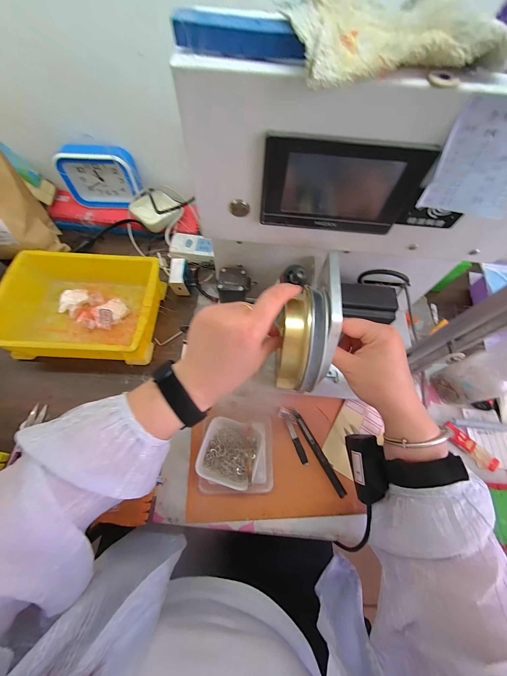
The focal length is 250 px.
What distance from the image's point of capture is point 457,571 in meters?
0.213

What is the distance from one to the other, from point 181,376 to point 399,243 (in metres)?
0.283

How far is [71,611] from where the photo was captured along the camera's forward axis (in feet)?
0.689

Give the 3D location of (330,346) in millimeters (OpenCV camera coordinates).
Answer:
(76, 8, 253)

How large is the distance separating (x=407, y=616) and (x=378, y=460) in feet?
0.414

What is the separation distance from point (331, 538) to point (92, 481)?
0.317 m

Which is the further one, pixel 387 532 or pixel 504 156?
pixel 387 532

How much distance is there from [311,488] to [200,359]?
268 millimetres

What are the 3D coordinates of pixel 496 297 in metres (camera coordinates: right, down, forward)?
(0.242, -0.040, 0.252)

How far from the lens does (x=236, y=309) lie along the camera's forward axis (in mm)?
239

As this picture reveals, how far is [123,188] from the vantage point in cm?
53.3

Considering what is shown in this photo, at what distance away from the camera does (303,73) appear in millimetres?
161

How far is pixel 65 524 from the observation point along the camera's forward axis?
208mm

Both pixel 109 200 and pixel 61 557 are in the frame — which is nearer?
pixel 61 557

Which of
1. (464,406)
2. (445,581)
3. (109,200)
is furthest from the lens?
(109,200)

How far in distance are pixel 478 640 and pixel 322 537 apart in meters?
0.174

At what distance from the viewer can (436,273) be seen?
0.376m

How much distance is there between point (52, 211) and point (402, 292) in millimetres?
710

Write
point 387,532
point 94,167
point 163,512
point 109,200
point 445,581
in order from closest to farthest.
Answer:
1. point 445,581
2. point 387,532
3. point 163,512
4. point 94,167
5. point 109,200

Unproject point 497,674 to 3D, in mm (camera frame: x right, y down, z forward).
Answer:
(176, 244, 183)

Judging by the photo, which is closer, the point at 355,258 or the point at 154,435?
the point at 154,435

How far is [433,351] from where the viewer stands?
1.115ft

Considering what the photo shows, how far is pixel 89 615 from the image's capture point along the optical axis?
0.717 feet
